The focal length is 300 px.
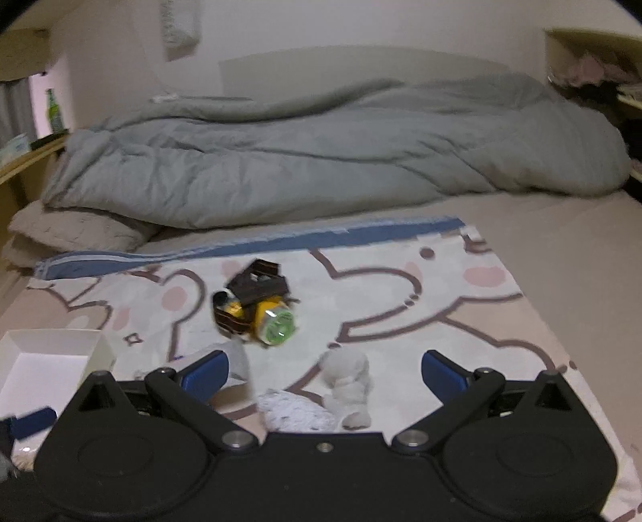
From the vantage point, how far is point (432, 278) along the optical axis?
0.407m

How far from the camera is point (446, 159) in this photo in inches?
23.15

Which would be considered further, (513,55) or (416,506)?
(513,55)

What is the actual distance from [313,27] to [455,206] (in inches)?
31.94

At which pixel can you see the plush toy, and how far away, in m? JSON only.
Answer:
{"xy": [345, 382], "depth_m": 0.258}

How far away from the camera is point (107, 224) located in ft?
1.757

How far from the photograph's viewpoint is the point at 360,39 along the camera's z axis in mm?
803

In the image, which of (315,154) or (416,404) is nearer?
(416,404)

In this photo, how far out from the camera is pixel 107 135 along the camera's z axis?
1.744 ft

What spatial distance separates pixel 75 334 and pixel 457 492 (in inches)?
18.52

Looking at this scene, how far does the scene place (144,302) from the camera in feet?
1.343

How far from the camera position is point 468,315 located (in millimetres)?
345

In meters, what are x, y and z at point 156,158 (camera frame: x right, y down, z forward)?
(-0.399, -0.285, 0.578)

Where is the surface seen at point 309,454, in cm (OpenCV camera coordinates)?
(-0.3, 3.4, 5.2)

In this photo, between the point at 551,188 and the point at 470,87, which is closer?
the point at 551,188

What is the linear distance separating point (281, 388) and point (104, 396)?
24.4 centimetres

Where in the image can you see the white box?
[52, 357]

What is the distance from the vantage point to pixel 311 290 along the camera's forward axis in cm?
40.4

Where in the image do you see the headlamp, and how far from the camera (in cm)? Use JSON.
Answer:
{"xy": [261, 309], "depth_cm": 33.9}

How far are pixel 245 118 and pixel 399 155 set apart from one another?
0.459 meters
